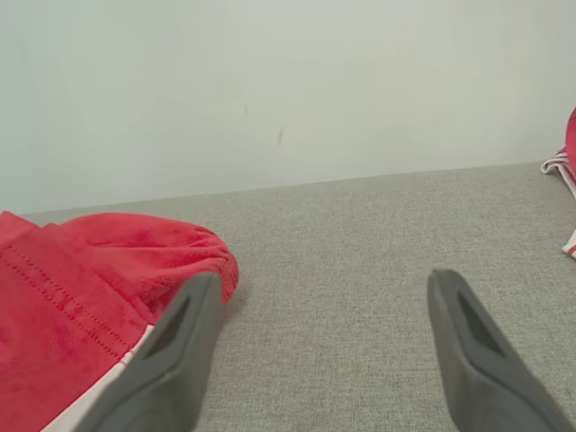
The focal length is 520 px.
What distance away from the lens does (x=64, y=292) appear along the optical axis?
209mm

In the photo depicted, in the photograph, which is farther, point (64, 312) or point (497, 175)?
point (497, 175)

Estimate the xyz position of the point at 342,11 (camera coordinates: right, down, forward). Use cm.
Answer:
(5.8, -20.8, 54.5)

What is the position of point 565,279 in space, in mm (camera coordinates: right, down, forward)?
(148, 33, 257)

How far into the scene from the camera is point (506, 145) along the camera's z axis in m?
0.570

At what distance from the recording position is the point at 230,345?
258 millimetres

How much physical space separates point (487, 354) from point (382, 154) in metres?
0.532

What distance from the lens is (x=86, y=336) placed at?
203 mm

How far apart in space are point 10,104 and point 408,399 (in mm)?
612

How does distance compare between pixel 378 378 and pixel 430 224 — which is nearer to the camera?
pixel 378 378

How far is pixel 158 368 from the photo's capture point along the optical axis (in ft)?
0.277

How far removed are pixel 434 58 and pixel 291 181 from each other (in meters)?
0.212

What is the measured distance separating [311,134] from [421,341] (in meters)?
0.401

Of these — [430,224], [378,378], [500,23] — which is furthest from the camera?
[500,23]

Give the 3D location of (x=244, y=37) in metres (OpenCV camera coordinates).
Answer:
(-0.043, -0.187, 0.572)

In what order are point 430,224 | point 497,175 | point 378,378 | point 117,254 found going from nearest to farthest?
point 378,378, point 117,254, point 430,224, point 497,175

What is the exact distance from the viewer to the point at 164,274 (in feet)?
0.796

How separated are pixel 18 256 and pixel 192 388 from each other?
153mm

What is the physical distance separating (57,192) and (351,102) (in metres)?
0.387

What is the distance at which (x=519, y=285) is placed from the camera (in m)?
0.259

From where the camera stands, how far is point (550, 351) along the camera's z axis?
21.5 centimetres

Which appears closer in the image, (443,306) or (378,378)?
(443,306)

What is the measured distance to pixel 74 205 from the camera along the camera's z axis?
2.268 feet
